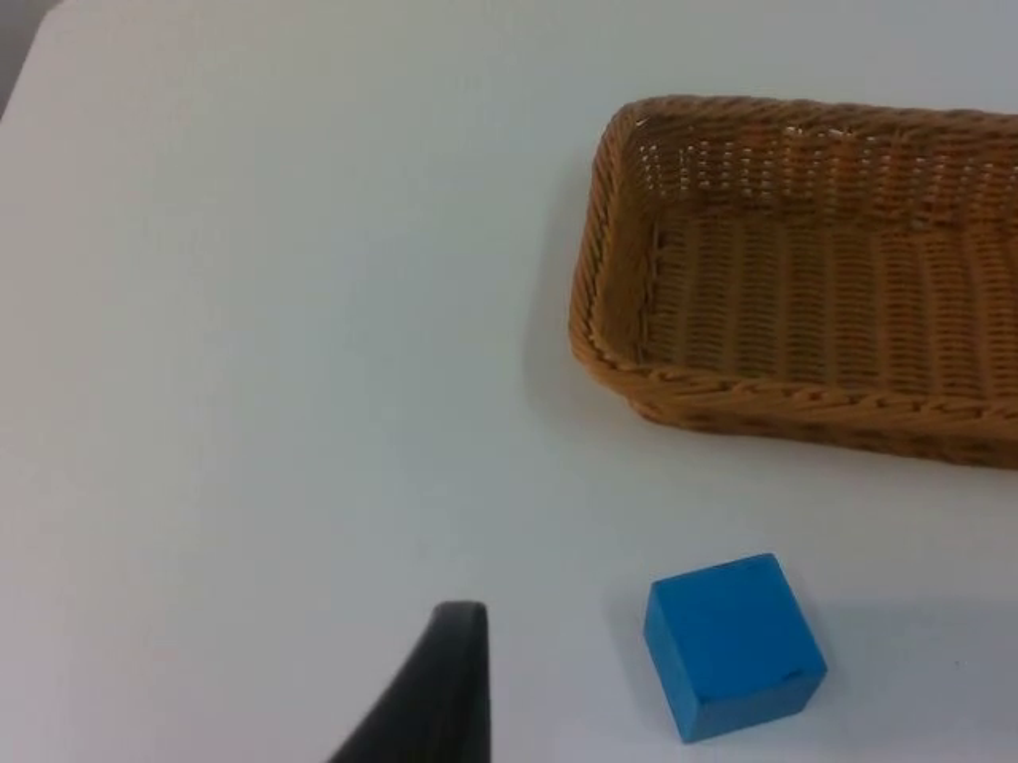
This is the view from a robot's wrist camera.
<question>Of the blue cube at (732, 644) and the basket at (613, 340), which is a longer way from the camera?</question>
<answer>the basket</answer>
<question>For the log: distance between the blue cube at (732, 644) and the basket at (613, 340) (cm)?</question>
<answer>15 cm</answer>
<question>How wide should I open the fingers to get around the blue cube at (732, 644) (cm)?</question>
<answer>6 cm</answer>
